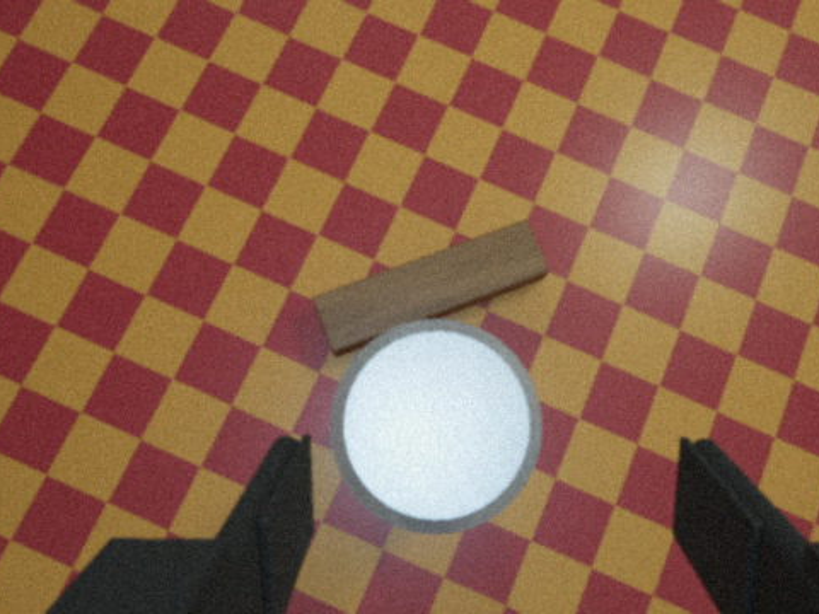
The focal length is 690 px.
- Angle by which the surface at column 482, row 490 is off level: 0 degrees
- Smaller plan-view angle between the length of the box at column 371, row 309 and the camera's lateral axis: 21 degrees
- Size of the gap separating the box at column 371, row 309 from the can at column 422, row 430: 1.8 cm
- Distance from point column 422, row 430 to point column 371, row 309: 13.0 cm
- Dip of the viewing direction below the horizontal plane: 79 degrees
